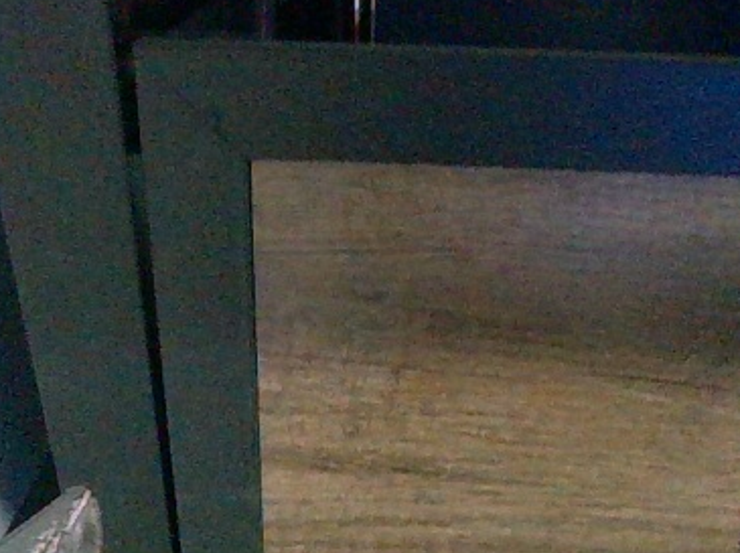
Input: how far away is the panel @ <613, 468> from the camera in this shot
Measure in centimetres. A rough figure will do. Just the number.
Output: 27
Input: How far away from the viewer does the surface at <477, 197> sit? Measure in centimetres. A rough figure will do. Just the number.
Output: 23
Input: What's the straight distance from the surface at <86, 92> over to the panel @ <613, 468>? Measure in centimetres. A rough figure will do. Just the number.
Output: 20
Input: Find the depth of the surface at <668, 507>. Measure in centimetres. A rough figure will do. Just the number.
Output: 28
